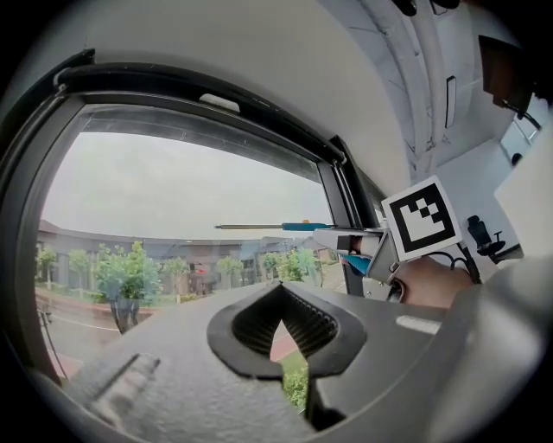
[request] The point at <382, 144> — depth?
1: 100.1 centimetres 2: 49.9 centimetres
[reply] 2: 49.9 centimetres
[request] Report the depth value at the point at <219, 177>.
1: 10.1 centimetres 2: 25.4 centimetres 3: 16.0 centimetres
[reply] 2: 25.4 centimetres
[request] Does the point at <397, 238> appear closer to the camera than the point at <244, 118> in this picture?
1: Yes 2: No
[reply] 1: Yes
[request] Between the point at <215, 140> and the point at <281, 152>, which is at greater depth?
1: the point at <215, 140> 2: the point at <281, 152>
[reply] 2: the point at <281, 152>
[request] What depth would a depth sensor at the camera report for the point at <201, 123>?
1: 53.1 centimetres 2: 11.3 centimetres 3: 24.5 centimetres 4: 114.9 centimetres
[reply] 3: 24.5 centimetres
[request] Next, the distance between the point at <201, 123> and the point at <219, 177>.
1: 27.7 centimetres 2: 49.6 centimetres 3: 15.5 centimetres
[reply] 3: 15.5 centimetres
